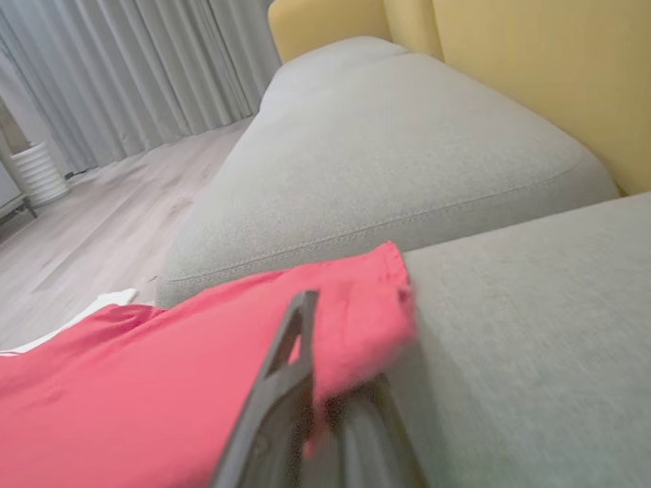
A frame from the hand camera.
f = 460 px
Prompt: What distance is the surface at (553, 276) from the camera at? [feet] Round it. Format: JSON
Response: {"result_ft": 1}

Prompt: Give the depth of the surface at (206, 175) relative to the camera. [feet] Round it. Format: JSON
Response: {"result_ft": 8}

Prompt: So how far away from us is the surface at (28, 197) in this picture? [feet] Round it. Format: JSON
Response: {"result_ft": 9}

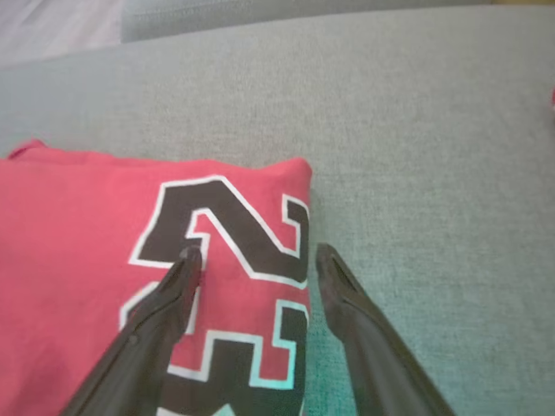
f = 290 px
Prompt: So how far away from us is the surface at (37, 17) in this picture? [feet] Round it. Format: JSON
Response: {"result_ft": 4}

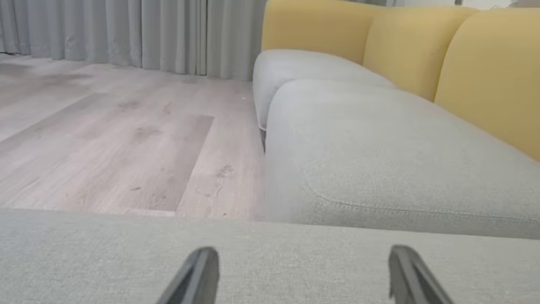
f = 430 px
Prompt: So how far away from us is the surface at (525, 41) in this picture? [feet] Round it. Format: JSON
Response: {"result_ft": 4}

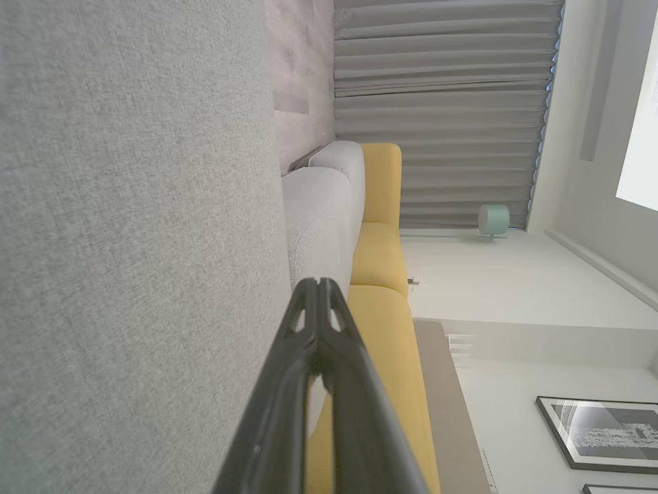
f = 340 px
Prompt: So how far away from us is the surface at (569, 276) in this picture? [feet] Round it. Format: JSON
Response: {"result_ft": 8}

